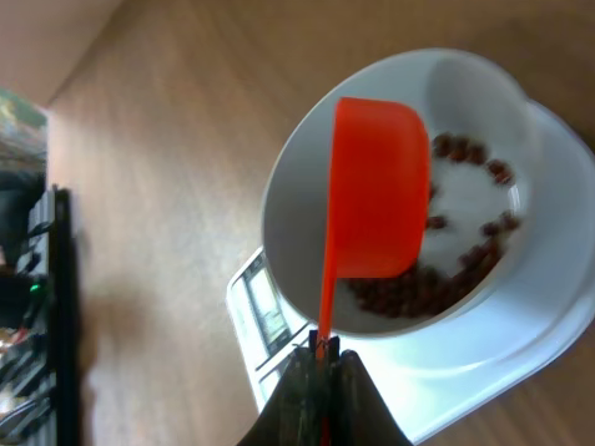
What's nearer the camera in this picture, the spot at (x=39, y=118) or the spot at (x=61, y=308)?
Answer:
spot at (x=61, y=308)
What's the distance from my viewpoint to the spot at (x=97, y=186)? (in inches)
Answer:
22.2
Which of the spot at (x=132, y=150) and the spot at (x=246, y=189) is at the front, depth-wise?
Answer:
spot at (x=246, y=189)
